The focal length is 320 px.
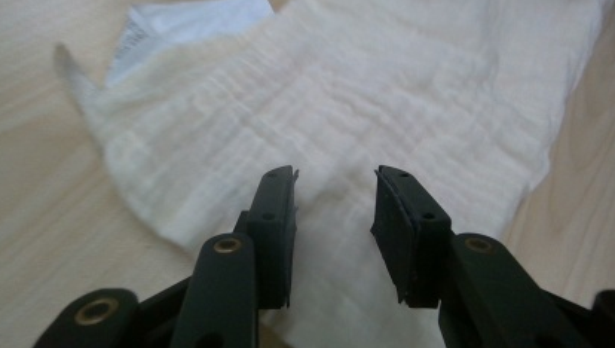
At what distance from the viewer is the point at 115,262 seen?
10.1 cm

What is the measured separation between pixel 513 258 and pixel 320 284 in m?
0.06

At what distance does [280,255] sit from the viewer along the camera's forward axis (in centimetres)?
7.1

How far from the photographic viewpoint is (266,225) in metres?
0.07

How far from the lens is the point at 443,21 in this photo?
0.19 meters

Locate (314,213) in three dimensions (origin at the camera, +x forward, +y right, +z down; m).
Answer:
(0.120, 0.002, 0.015)

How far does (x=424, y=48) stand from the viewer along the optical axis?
17.5 cm

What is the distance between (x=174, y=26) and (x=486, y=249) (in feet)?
0.52

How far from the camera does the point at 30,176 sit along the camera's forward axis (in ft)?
0.36

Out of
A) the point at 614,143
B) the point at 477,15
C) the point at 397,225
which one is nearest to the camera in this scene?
the point at 397,225

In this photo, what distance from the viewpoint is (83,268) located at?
0.324ft

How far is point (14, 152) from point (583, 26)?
31.9 cm

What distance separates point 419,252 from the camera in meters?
0.07

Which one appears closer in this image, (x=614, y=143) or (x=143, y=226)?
(x=143, y=226)

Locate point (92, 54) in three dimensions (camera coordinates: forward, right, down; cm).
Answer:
(13.6, -9.3, -5.2)

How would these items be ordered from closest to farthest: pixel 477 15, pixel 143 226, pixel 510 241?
pixel 143 226 → pixel 510 241 → pixel 477 15

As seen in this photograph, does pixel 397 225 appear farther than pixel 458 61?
No

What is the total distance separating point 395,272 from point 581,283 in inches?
3.79

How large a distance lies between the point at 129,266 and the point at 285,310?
5.1cm

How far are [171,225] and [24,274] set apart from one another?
0.04 m

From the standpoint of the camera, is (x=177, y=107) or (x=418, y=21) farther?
(x=418, y=21)

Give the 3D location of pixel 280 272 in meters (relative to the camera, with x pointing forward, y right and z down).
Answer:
(0.071, -0.006, 0.022)

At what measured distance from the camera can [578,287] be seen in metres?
0.12
